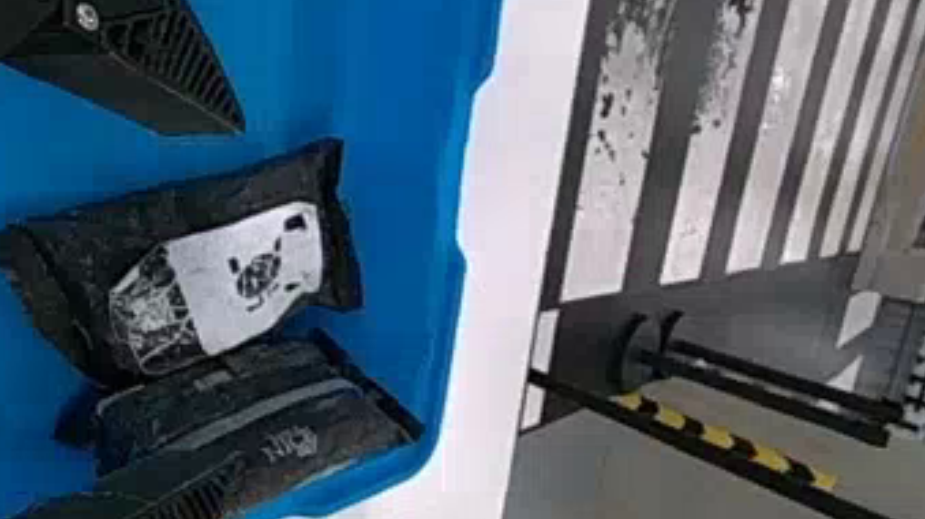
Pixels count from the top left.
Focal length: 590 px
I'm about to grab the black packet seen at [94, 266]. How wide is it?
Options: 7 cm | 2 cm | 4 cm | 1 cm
7 cm
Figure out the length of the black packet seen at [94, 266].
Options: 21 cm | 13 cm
13 cm
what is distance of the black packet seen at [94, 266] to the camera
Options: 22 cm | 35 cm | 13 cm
22 cm
